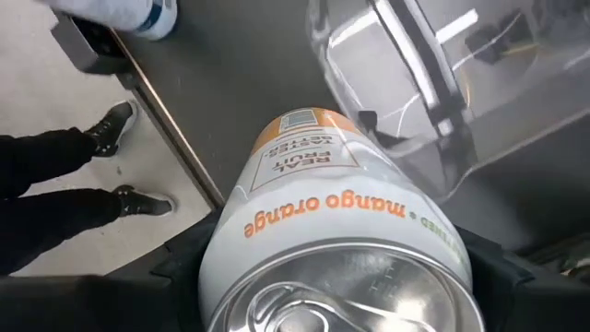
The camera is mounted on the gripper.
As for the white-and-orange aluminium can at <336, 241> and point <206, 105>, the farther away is point <206, 105>.
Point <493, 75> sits 28.8 cm from the camera.
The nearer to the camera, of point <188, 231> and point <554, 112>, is point <188, 231>.
